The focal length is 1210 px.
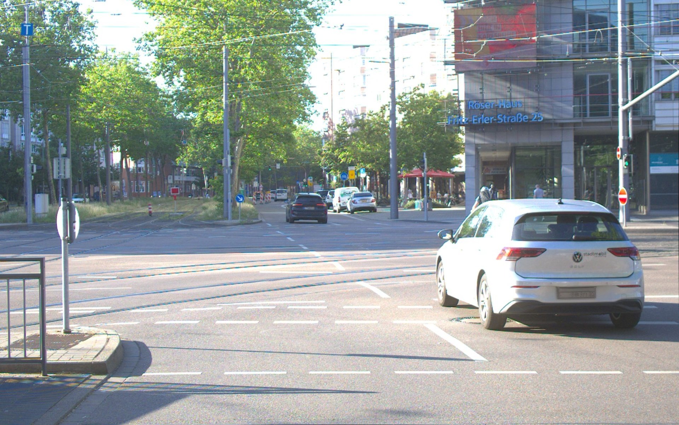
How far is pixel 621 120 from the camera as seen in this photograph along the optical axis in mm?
62066

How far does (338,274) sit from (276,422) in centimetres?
1465

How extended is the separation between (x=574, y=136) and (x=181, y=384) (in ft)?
180

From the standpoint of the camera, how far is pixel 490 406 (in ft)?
28.5

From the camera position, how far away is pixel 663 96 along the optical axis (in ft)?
198

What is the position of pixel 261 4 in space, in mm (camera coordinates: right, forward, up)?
(-4119, 65736, 10965)

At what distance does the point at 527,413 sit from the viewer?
846 cm

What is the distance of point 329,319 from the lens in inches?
579

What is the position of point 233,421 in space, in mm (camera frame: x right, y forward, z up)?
(-698, 8175, -1430)

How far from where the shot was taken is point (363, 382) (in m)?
9.79

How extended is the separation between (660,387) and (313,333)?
462 centimetres

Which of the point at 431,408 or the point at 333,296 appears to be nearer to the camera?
the point at 431,408

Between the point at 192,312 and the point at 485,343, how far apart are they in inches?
188

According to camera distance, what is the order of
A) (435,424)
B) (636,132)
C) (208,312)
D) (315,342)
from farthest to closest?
(636,132), (208,312), (315,342), (435,424)

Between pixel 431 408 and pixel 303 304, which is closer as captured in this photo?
pixel 431 408

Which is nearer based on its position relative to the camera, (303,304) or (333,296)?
(303,304)

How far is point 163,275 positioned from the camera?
75.4 feet

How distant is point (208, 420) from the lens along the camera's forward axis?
8.18 m

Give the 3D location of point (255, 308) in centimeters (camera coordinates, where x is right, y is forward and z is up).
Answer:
(-108, 1609, -132)

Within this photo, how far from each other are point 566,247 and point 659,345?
1.34 metres

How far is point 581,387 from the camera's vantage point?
9625 millimetres

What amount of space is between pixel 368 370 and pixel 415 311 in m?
5.06

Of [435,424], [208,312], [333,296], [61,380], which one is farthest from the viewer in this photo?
[333,296]
